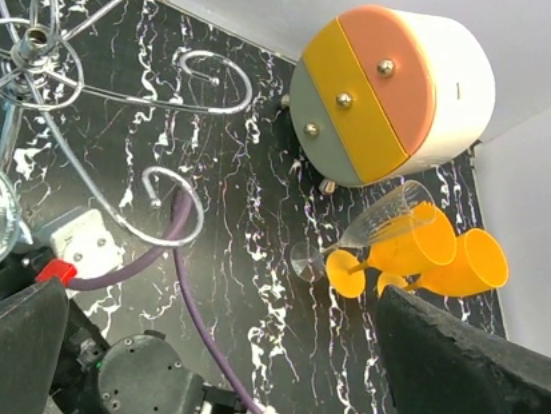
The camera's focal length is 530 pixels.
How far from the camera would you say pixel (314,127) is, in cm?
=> I'd say 78.8 cm.
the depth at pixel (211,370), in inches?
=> About 23.6 in from the camera.
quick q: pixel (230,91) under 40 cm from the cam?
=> No
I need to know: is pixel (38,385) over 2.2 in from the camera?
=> Yes
